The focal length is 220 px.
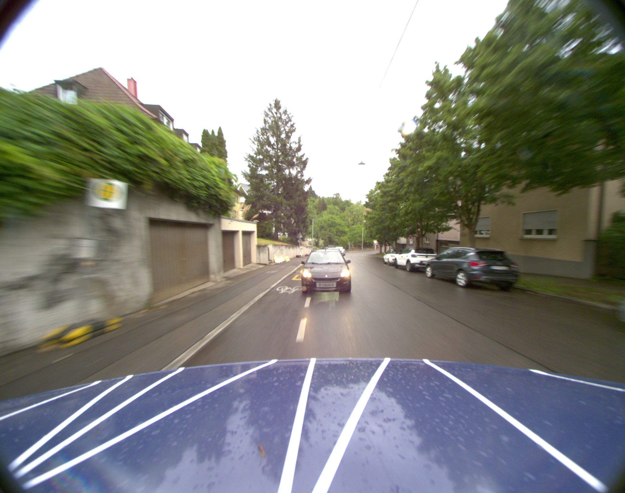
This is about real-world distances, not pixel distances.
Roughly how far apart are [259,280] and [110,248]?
6.61m

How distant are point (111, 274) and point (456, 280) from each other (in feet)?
34.7

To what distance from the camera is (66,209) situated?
3634 millimetres

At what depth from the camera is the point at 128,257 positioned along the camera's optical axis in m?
4.88

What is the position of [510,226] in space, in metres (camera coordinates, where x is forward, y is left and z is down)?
(13.94, -12.52, -1.41)

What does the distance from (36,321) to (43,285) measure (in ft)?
1.73

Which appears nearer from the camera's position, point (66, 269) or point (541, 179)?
point (66, 269)

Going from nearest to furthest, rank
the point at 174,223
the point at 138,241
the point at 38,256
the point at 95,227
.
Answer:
the point at 38,256, the point at 95,227, the point at 138,241, the point at 174,223

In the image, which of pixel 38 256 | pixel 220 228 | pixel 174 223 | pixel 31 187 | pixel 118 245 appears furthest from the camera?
pixel 220 228

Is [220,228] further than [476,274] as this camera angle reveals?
Yes

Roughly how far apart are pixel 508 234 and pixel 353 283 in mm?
11850

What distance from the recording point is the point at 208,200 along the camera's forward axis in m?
7.60

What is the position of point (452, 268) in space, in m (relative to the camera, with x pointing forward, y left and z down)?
(8.84, -5.59, 0.78)

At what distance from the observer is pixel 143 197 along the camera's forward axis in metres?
5.30

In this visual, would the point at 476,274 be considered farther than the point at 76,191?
Yes

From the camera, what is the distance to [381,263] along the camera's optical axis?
22.0m

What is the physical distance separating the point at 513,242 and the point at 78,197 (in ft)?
63.0

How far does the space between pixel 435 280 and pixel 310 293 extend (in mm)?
6834

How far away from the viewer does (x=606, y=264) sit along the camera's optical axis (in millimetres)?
9828

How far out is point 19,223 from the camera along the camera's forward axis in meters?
2.90

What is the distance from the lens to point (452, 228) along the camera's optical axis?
2005 centimetres

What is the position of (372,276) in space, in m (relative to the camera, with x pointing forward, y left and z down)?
(11.94, -3.20, 1.48)

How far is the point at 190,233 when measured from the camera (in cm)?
763
